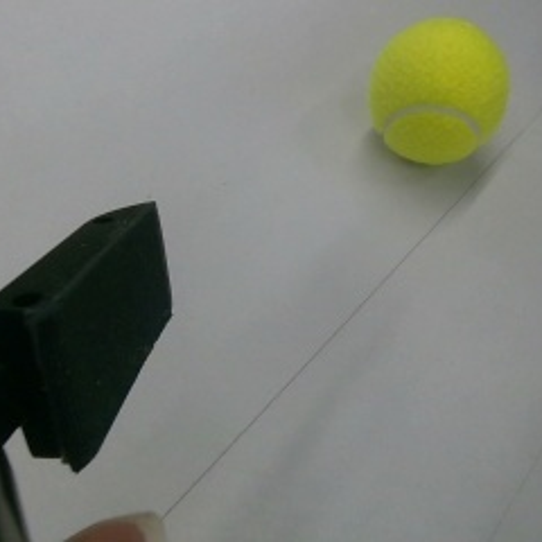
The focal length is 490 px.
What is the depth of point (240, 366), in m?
0.194
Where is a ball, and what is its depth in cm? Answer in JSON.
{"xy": [439, 91], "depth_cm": 20.8}
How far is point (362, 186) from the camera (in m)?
0.248
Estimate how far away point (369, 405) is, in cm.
19.2
